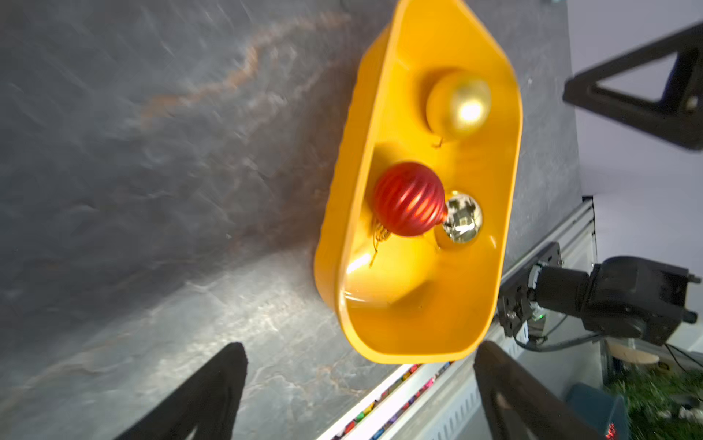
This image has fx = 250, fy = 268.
To lose sight of the gold ornament located at <460, 95> as quickly as possible by panning, which way should the camera go, left or right?
=> left
Picture a shutter sliding down over the image from the top. Which gets covered first: the gold ornament located at <460, 95> or the red ornament located at <408, 191>?
=> the gold ornament
